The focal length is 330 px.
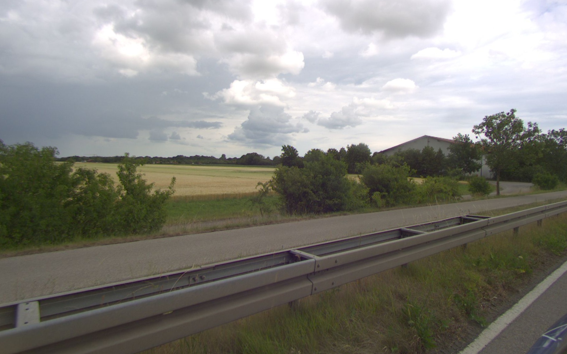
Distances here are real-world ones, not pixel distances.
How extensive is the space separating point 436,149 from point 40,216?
8352 cm

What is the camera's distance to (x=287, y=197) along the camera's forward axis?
13.0 m

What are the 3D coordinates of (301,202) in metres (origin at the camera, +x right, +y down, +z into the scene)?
(0.78, 1.02, 13.84)

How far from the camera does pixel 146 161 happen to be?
364 inches

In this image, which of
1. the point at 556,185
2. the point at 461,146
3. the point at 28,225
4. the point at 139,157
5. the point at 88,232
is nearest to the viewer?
the point at 28,225

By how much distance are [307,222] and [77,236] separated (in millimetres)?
5767

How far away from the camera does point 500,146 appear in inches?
965

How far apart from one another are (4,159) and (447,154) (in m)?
70.3

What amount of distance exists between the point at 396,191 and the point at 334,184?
4496 mm

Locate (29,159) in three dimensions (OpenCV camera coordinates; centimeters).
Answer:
(-556, -37, 727)

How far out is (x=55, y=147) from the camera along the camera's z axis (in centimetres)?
797

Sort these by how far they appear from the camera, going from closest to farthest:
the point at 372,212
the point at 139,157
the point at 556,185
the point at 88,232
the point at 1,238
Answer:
the point at 1,238
the point at 88,232
the point at 139,157
the point at 372,212
the point at 556,185

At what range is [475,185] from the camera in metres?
24.7

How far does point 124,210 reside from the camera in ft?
26.9

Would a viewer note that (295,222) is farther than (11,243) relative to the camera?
Yes

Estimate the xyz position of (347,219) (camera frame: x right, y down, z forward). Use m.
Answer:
(2.07, 1.31, 10.45)

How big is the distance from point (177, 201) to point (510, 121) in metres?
25.2

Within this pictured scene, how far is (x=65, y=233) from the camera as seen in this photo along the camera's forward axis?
738 cm

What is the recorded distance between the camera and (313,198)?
12325mm

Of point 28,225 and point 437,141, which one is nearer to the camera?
point 28,225

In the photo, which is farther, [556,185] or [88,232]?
[556,185]

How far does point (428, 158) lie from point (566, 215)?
2423 inches

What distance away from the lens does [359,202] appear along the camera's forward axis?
1405cm
